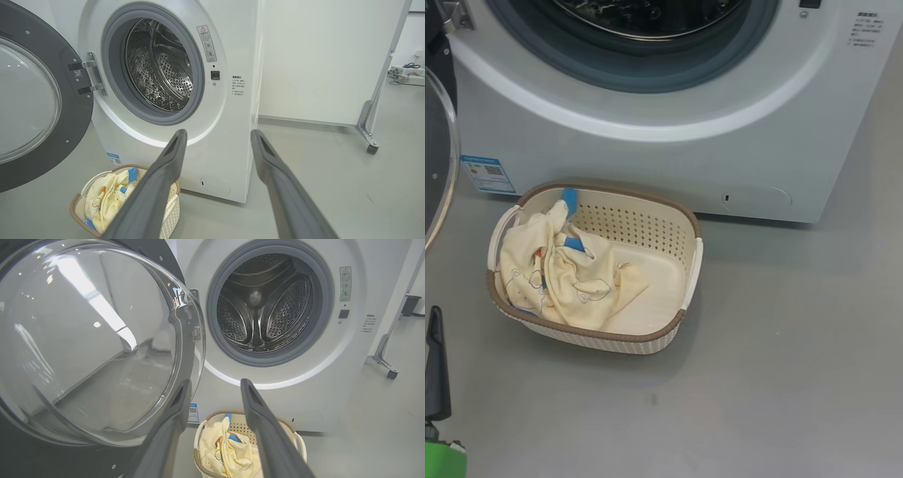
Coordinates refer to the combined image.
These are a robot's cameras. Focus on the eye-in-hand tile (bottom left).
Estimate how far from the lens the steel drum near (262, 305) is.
46.3cm
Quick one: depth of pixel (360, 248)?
32.6cm
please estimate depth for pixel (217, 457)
42.3cm
